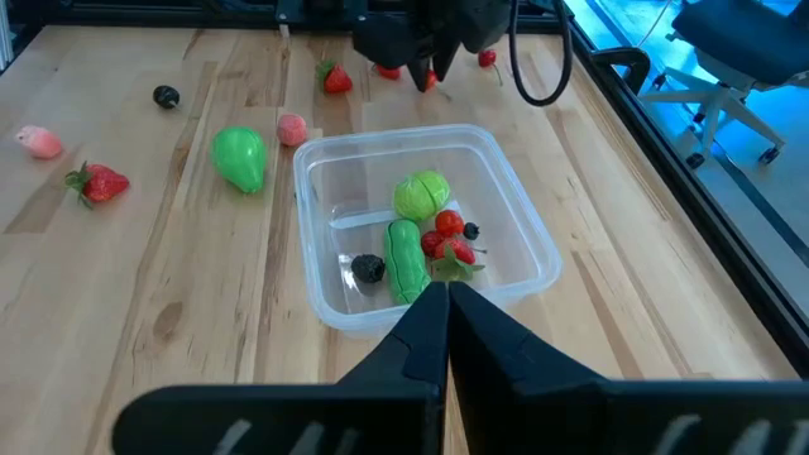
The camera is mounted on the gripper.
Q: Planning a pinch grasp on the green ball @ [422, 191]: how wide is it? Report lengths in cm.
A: 5.1 centimeters
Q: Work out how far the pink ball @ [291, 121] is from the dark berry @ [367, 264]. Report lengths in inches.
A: 7.4 inches
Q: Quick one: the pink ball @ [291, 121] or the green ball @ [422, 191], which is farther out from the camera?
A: the pink ball
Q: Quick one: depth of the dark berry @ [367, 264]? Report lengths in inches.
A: 12.8 inches
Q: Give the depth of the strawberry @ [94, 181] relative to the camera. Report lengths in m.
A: 0.345 meters
